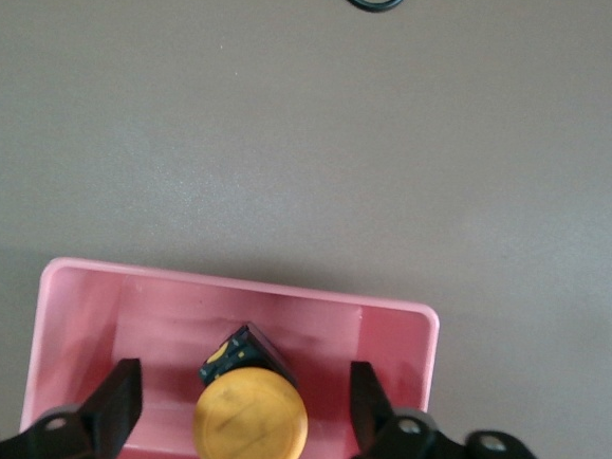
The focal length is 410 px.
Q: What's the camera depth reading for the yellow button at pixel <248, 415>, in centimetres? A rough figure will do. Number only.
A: 13
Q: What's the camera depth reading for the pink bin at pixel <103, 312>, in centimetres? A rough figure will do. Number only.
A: 19
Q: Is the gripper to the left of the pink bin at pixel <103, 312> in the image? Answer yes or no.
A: No.
